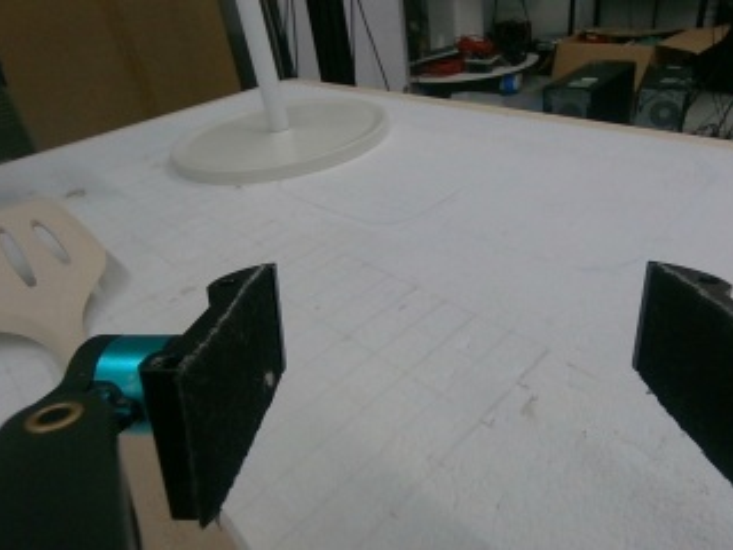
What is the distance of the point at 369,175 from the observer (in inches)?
15.48

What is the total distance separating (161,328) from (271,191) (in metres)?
0.164

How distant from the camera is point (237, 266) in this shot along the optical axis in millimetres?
306

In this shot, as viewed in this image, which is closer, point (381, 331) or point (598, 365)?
point (598, 365)

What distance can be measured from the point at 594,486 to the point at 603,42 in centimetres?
292.2

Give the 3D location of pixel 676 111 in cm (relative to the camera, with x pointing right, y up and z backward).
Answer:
(99.1, 52.4, -150.4)

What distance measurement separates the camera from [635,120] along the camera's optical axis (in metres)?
1.583

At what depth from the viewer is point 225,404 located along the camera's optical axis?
0.264 ft

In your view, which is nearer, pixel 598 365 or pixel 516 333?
pixel 598 365

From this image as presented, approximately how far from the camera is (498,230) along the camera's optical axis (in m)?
0.294

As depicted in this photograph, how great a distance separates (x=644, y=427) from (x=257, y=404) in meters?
0.143

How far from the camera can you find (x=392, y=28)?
2419mm

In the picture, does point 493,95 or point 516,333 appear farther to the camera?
point 493,95

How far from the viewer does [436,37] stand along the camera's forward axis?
10.137 feet

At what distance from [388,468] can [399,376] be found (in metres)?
0.044

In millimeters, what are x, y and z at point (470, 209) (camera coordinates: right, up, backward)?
(68, 42, -319)

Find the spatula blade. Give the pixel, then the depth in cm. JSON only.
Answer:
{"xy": [14, 276], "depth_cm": 28.1}

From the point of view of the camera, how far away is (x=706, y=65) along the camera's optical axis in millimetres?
2105
